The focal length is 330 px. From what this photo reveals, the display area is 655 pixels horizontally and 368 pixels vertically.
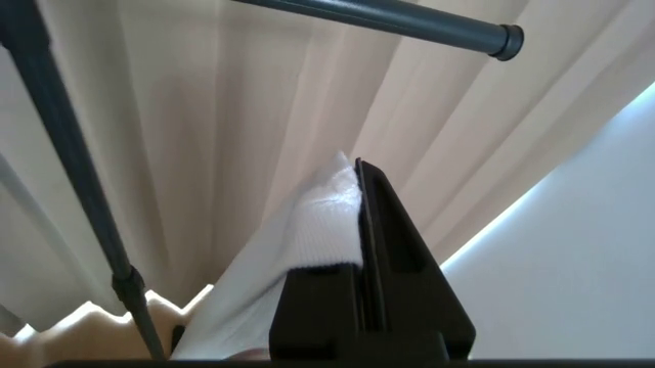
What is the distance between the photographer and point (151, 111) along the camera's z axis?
1.789ft

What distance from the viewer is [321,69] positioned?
0.572 m

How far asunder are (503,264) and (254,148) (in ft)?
3.104

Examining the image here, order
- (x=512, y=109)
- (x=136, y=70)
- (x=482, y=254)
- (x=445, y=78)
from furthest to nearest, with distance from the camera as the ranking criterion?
(x=482, y=254) > (x=512, y=109) > (x=445, y=78) > (x=136, y=70)

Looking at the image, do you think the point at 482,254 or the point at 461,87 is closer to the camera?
the point at 461,87

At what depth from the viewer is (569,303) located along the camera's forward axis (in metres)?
0.925

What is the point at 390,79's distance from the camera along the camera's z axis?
1.996ft

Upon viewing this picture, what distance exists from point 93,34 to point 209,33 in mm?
153

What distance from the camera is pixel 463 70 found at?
0.625 m

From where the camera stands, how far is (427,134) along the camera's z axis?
74.9cm

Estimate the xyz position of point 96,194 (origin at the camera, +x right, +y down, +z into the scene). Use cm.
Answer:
(-20.4, 0.9, 29.5)

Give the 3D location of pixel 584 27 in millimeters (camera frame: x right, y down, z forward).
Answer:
(476, -289, 600)

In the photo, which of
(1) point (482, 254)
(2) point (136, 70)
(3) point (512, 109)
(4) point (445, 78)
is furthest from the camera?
(1) point (482, 254)

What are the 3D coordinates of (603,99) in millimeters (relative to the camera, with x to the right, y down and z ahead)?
(657, -202, 775)

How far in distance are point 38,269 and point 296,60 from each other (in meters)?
0.841

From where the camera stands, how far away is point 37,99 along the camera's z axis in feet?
0.710

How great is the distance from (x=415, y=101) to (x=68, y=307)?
1177 mm

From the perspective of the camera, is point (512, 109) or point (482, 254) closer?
point (512, 109)

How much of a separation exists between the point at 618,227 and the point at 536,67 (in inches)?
19.27

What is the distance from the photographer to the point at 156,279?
40.87 inches

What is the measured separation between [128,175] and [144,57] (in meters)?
0.273

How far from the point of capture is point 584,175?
2.939 feet
